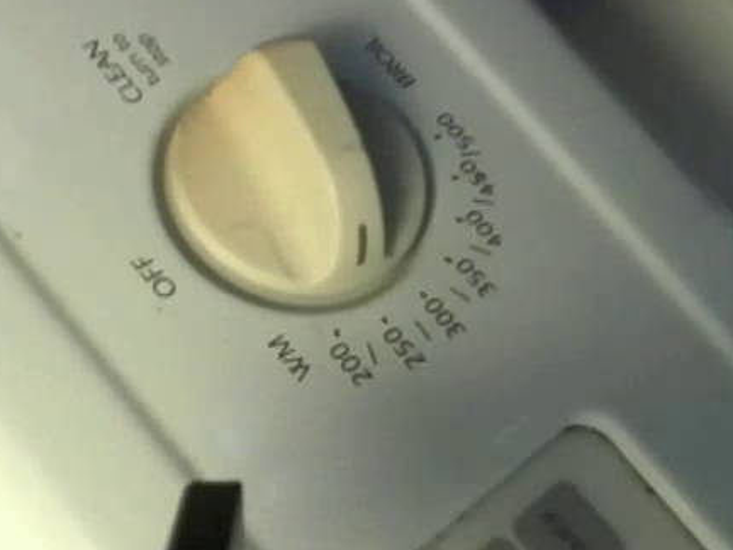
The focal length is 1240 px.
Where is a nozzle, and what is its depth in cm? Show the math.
Location: (267, 173)
Edges: (197, 96), (390, 282)
Size in pixels = √((390 − 197)² + (282 − 96)²) = 268 px
True size ≈ 5.1 cm
Distance = focal length × true size / size in pixels = 1240 × 5.1 / 268 = 23.6 cm
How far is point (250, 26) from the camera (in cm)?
25.0
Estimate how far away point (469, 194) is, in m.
0.250
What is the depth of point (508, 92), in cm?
26.3
